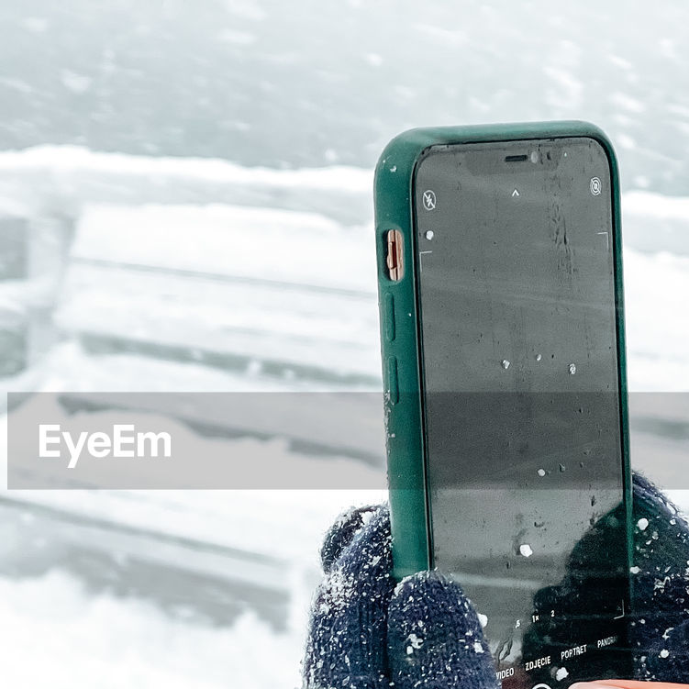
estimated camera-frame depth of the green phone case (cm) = 35.5
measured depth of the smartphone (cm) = 36.7
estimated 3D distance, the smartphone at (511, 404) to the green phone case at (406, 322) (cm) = 3.2
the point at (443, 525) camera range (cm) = 35.8
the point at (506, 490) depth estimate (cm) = 36.7
